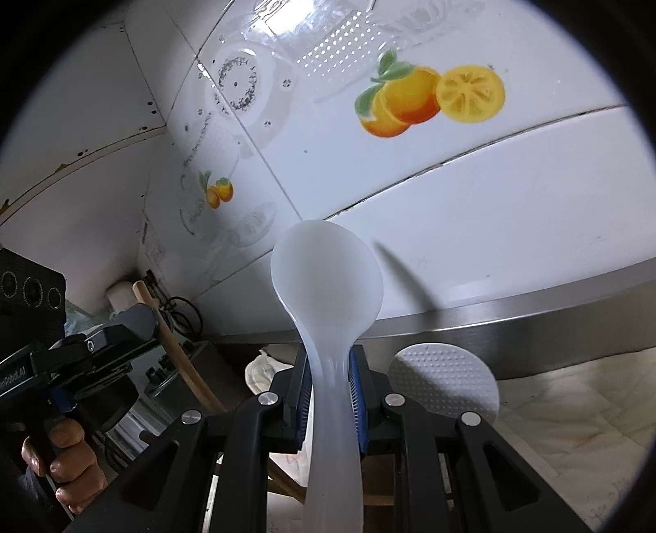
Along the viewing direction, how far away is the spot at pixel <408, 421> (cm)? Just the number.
6.7
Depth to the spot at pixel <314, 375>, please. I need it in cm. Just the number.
11.2
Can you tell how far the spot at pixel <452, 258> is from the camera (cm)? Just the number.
17.1
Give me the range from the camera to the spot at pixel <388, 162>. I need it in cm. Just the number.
15.7
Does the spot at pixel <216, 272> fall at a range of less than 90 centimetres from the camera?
Yes.
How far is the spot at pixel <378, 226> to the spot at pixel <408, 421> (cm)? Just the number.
15.2
